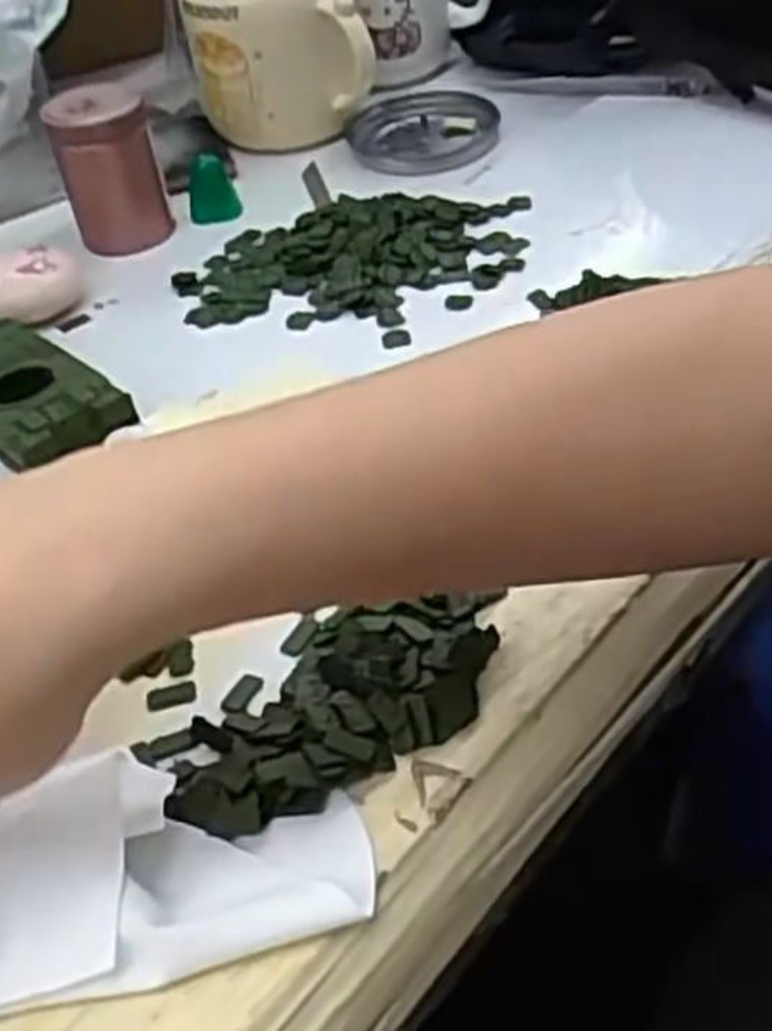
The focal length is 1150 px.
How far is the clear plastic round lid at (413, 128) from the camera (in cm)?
60.3
